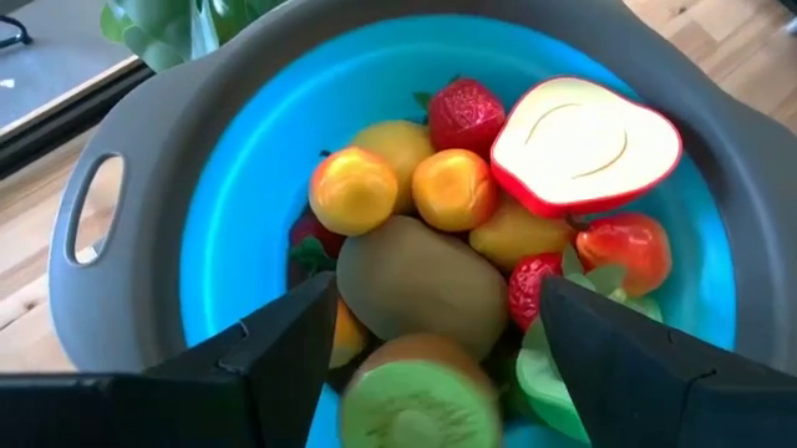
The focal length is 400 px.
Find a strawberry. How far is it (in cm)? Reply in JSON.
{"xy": [467, 113], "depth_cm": 15.4}
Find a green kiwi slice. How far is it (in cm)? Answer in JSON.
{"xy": [417, 392], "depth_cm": 11.8}
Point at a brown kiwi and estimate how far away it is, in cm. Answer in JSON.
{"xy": [424, 280], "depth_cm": 14.6}
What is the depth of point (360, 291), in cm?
15.2
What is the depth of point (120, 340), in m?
0.109
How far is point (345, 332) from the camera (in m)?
0.162
